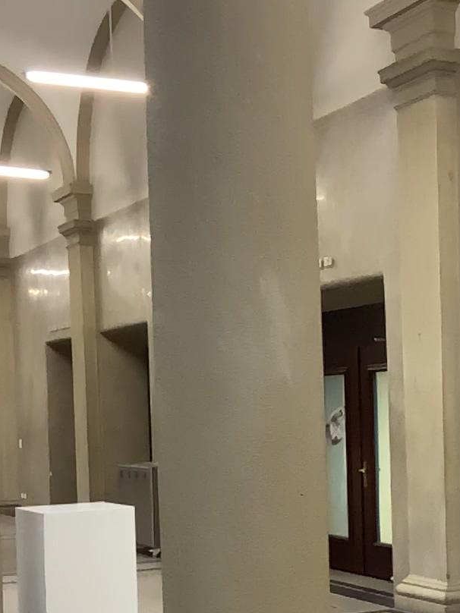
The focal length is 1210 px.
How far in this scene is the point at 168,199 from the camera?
372 cm

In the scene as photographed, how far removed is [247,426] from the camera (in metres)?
3.64

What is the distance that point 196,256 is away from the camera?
3684 mm

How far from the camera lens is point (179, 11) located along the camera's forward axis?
3734mm

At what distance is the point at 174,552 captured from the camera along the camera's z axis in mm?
3651

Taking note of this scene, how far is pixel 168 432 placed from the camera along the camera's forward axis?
3.66 metres

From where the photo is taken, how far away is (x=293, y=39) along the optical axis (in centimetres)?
382

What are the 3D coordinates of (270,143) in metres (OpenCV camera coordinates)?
(0.13, -0.49, 3.75)

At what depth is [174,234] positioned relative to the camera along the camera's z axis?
3.70m

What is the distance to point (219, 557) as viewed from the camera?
3.61m
